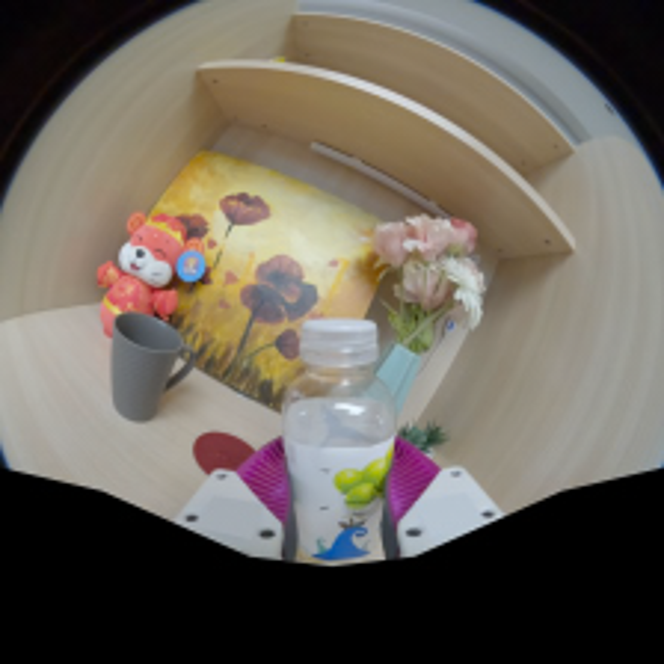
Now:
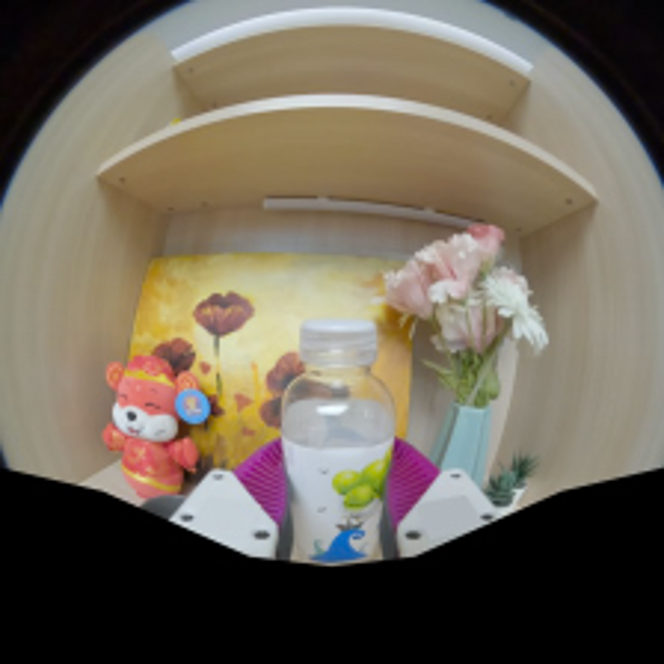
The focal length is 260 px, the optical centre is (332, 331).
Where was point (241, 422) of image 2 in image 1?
[222, 295]
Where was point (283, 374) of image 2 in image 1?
[271, 270]
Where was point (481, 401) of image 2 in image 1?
[414, 347]
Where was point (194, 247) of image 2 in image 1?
[239, 154]
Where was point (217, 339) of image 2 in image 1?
[232, 226]
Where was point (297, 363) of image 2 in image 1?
[286, 265]
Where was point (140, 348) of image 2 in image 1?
[161, 213]
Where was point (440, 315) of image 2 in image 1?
[405, 267]
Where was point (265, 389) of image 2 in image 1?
[252, 275]
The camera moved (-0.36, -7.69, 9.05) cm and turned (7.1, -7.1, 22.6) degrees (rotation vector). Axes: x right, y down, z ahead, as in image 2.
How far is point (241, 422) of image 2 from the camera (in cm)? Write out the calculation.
In image 1: (222, 295)
Lens distortion: too large to triangulate
Depth by eye ≈ 34.7 cm
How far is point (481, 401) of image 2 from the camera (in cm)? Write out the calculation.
In image 1: (414, 347)
Lens distortion: too large to triangulate
Depth by eye ≈ 27.8 cm
